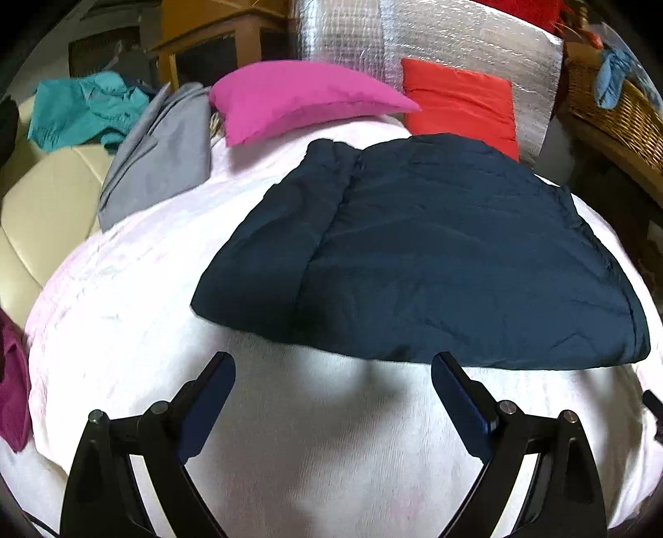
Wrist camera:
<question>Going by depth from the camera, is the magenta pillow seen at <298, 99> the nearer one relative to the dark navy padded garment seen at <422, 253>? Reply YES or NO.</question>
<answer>NO</answer>
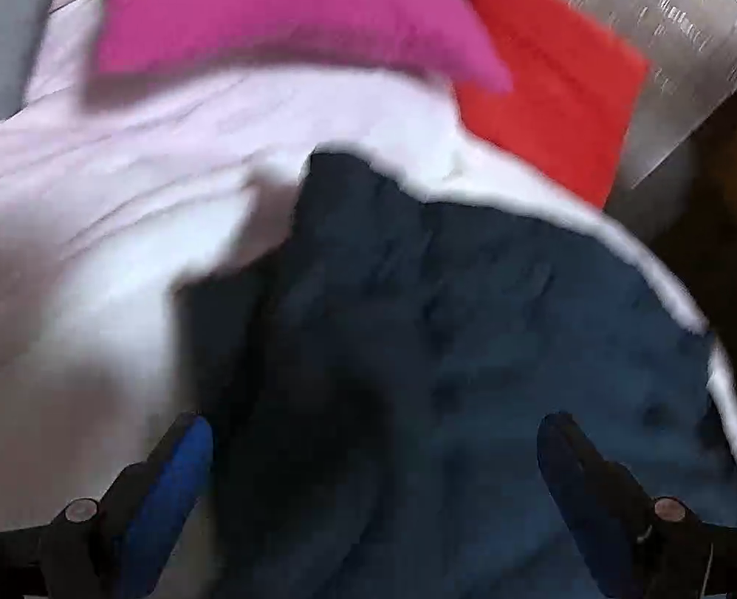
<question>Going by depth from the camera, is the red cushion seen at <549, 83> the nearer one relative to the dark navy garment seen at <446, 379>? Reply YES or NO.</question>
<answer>NO</answer>
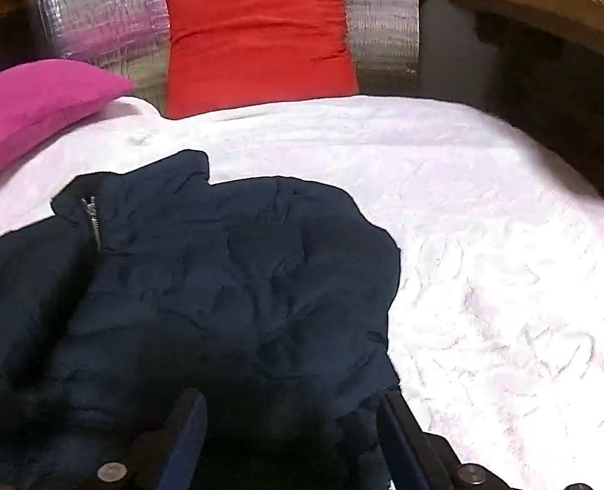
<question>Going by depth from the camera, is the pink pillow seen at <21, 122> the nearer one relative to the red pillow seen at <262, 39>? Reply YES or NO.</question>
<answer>YES</answer>
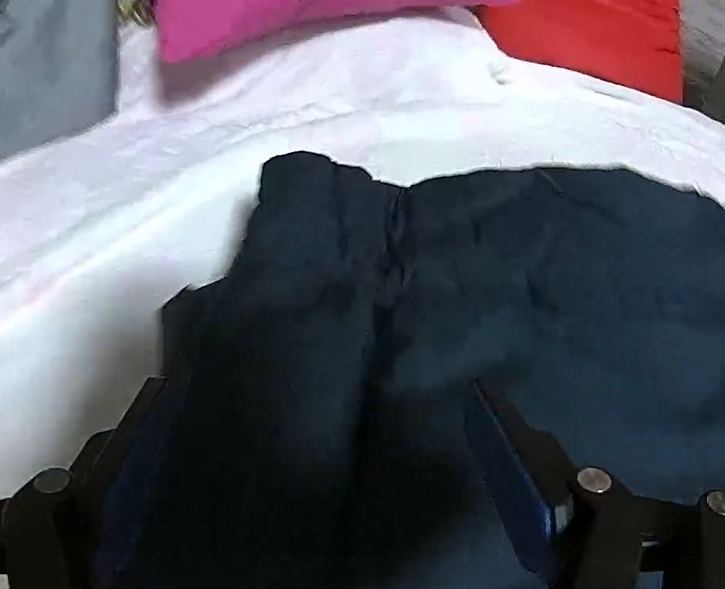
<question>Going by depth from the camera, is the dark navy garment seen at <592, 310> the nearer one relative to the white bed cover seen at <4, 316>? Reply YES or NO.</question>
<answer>YES</answer>
